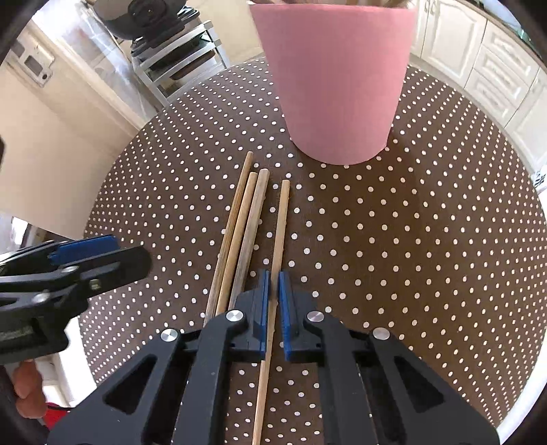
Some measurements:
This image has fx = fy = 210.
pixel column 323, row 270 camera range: 12 centimetres.
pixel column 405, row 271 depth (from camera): 10 centimetres.
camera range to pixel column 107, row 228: 17 centimetres.
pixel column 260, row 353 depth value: 6 centimetres.
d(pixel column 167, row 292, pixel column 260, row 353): 10 centimetres.
